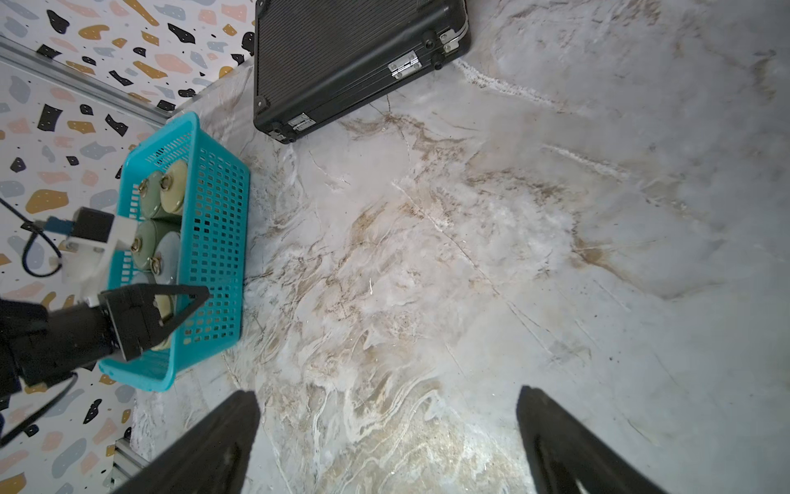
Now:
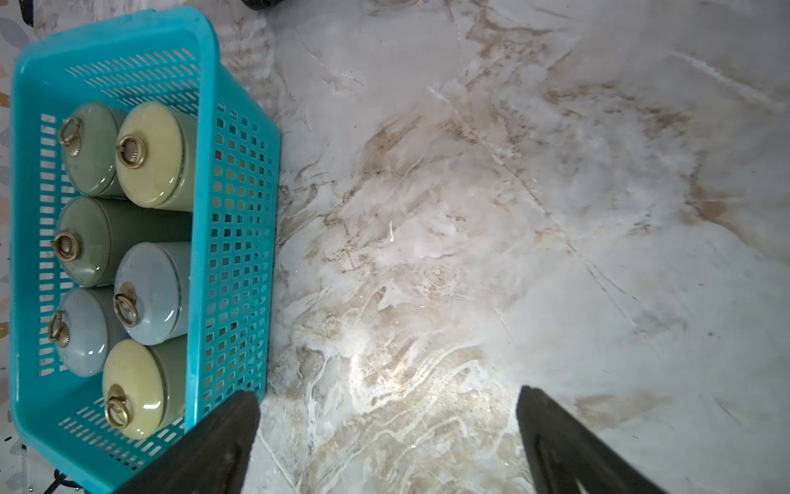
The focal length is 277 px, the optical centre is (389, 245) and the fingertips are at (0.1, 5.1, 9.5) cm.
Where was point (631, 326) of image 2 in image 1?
[548, 355]
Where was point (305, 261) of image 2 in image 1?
[314, 313]
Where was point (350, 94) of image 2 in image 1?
[342, 191]
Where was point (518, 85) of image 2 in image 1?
[447, 176]
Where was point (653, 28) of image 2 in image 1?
[529, 130]
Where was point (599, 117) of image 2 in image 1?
[503, 193]
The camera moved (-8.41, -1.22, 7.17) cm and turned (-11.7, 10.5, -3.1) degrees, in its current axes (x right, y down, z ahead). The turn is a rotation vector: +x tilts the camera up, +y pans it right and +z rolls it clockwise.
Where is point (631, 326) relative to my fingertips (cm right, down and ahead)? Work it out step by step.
Same point in image 1: (548, 355)
Lens distortion: small
With the camera's turn undone = (548, 355) rotated by (11.7, -10.5, 3.1) degrees = (476, 294)
Disparity in x = 476 - 631 = -155 px
Pixels from centre = 476 - 389 = 87 px
Depth = (focal length × move right - pixels from centre × move ahead) / disparity = (277 × (-8.41) - 87 × 7.17) / (-155) = (-2329.57 - 623.79) / (-155) = -2953.36 / (-155) = 19.1 cm
Right of the camera ≈ 16.8 cm
Down from the camera ≈ 5.2 cm
Offset = (right, down, depth) - fingertips = (16.8, 5.2, 19.1) - (0.1, 5.1, 9.5) = (16.7, 0.1, 9.6) cm
Is that point where the fingertips would close? no
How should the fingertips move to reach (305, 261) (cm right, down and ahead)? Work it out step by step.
Same point in image 1: (314, 313)
Lens distortion: small
With the camera's turn undone = (314, 313) rotated by (11.7, -10.5, 3.1) degrees = (257, 252)
Disparity in x = 257 - 305 = -48 px
Pixels from centre = 257 - 389 = -132 px
Depth = (focal length × move right - pixels from centre × move ahead) / disparity = (277 × (-8.41) - (-132) × 7.17) / (-48) = (-2329.57 - (-946.44)) / (-48) = -1383.13 / (-48) = 28.8 cm
Right of the camera = (x - centre x) × depth / focal length = (305 - 389) × 28.8 / 277 = -8.7 cm
Down from the camera = (y - centre y) × depth / focal length = (261 - 245) × 28.8 / 277 = 1.7 cm
Offset = (right, down, depth) - fingertips = (-8.7, 1.7, 28.8) - (0.1, 5.1, 9.5) = (-8.8, -3.4, 19.3) cm
Is that point where the fingertips would close? no
